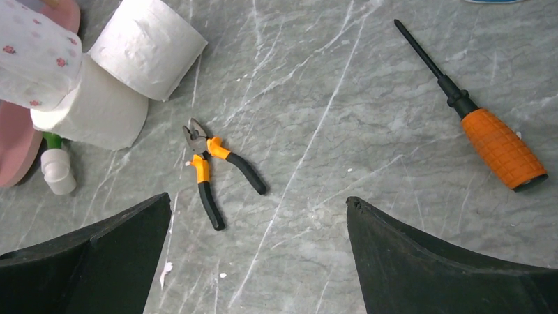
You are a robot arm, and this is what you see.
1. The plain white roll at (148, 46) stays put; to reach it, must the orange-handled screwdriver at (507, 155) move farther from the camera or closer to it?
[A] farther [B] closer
[A] farther
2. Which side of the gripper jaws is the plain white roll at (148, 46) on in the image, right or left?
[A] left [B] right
[A] left
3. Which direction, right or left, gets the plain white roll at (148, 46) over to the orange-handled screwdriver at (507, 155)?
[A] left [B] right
[B] right
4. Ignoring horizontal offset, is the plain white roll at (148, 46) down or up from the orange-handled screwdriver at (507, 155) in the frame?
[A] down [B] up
[B] up
